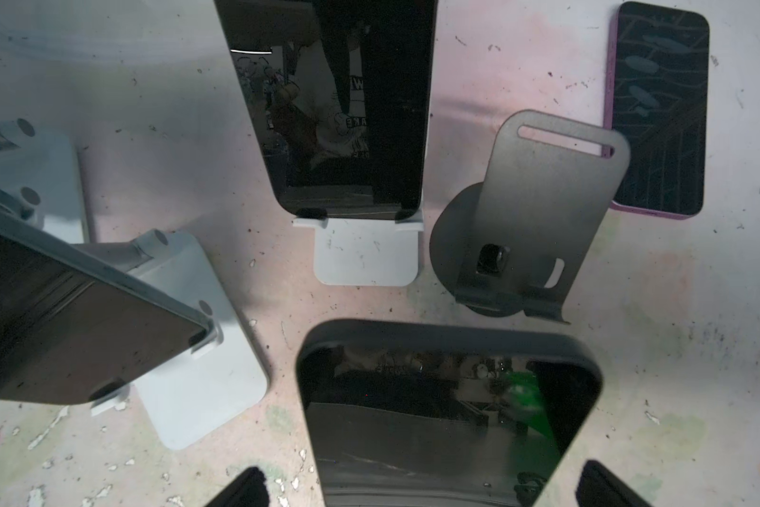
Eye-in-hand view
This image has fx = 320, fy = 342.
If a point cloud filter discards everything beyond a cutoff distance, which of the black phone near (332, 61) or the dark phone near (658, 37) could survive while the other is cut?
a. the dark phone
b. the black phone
b
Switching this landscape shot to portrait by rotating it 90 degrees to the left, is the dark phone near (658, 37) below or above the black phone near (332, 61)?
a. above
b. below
a
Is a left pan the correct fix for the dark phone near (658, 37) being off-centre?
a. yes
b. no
b
